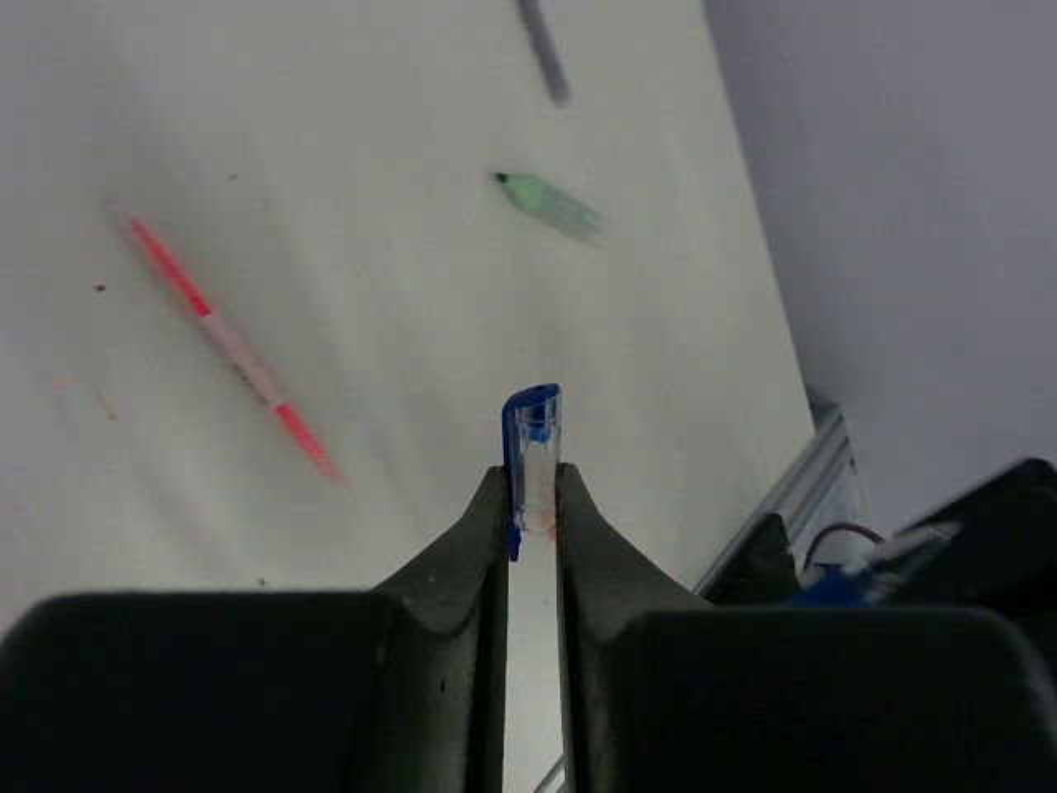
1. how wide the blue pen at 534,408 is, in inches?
0.4 in
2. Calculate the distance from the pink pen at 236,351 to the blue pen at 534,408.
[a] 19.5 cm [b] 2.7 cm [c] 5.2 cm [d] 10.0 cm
a
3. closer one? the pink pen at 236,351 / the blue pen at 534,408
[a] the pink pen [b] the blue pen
b
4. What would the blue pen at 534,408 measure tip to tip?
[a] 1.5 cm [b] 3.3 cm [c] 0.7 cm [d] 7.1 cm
b
